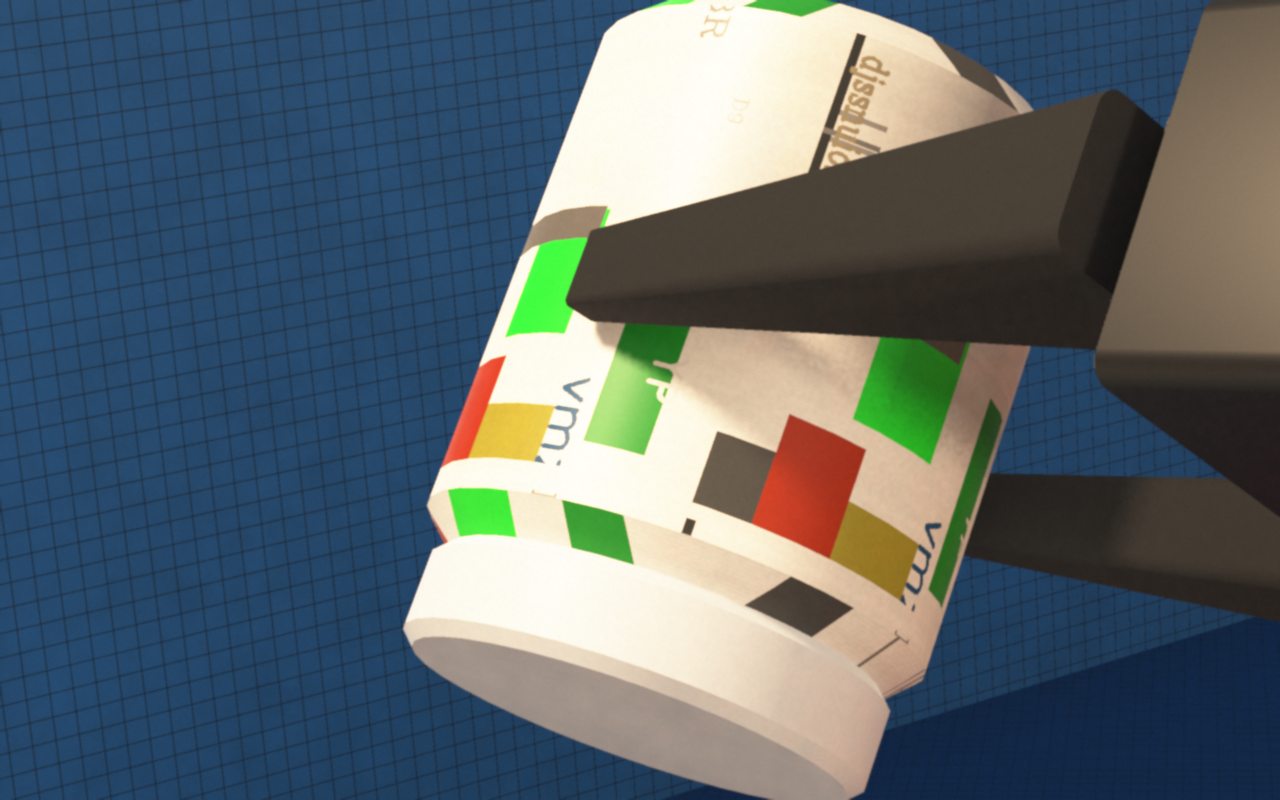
<question>From where the camera stands, is the spot at x=594, y=750 or the jar at x=716, y=465 closer?
Options: the jar at x=716, y=465 | the spot at x=594, y=750</question>
<answer>the jar at x=716, y=465</answer>
<question>In this image, which is closer: the spot at x=45, y=513 or the spot at x=1213, y=331?
Options: the spot at x=45, y=513 | the spot at x=1213, y=331</question>
<answer>the spot at x=1213, y=331</answer>
<question>Say the depth of the spot at x=115, y=605.
Options: 2.57 m | 4.31 m | 7.22 m</question>
<answer>2.57 m</answer>
<question>What's the camera's distance to the spot at x=569, y=102?
Options: 1.46 m | 0.78 m | 2.73 m | 0.42 m</question>
<answer>2.73 m</answer>
<question>Depth estimate for the spot at x=654, y=191, please.
Options: 0.09 m | 0.40 m | 0.15 m | 0.24 m</question>
<answer>0.40 m</answer>
<question>I need the actual distance from the jar at x=716, y=465 to the spot at x=1213, y=331, not the on-screen one.
Options: 0.19 m | 0.11 m | 0.33 m</question>
<answer>0.11 m</answer>
